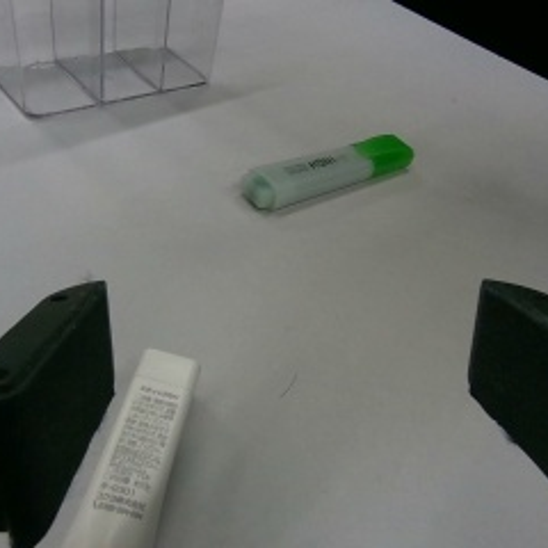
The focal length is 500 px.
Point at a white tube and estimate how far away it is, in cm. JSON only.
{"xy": [117, 519], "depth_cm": 12.4}
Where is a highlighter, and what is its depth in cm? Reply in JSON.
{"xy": [281, 183], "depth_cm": 25.1}
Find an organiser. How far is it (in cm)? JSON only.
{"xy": [81, 53], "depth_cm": 26.0}
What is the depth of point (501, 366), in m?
0.090
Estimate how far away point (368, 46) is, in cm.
45.2
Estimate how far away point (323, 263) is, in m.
0.239
